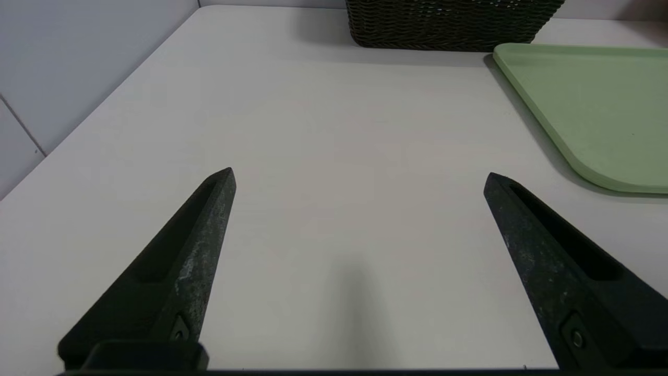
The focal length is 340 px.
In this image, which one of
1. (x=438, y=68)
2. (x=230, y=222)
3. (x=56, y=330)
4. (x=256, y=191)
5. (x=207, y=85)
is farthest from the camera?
(x=438, y=68)

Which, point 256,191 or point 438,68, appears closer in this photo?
point 256,191

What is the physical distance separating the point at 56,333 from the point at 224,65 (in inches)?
12.53

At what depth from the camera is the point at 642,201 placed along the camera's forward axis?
0.801ft

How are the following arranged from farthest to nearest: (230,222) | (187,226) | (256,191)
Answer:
(256,191) > (230,222) > (187,226)

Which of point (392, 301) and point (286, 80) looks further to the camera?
point (286, 80)

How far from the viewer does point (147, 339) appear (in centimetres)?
6.1

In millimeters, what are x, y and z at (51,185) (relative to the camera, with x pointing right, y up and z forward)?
(-211, 4, 249)

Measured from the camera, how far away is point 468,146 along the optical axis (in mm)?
290

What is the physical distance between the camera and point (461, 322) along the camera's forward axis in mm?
178

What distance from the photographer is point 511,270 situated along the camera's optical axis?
0.20 m

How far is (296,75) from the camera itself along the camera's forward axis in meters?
0.38

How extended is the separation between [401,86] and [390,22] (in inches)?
3.95

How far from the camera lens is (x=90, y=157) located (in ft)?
0.90

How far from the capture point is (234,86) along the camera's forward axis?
1.183ft

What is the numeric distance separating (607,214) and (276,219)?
0.23 metres

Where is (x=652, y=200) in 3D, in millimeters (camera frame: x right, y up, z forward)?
(235, -8, 245)

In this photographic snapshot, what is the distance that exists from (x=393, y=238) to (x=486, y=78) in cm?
26.8

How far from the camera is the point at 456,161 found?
0.27 meters

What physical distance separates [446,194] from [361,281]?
98 millimetres

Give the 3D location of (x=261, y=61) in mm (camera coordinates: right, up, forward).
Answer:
(-87, 155, 407)

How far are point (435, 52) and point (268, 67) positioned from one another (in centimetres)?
21.5

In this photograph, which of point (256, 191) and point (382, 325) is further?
point (256, 191)
